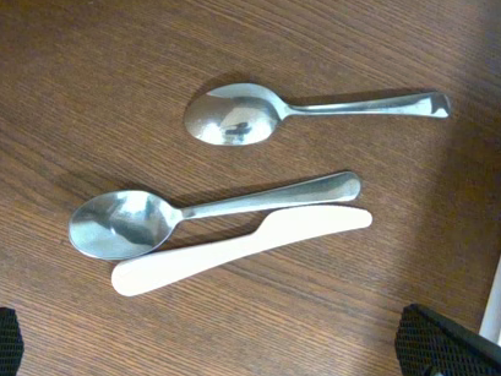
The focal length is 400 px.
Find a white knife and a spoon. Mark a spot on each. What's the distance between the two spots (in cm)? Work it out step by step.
White knife: at (143, 273), depth ~ 25.1 cm
Spoon: at (237, 114), depth ~ 26.5 cm
Offset across the image ~ 11.9 cm
Depth offset = 26.5 - 25.1 = 1.4 cm
Distance = sqrt(offset across the image**2 + depth offset**2) = sqrt(11.9**2 + 1.4**2) = 12.0 cm
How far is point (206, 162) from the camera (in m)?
0.268
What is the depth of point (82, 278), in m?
0.252
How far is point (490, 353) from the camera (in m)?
0.068
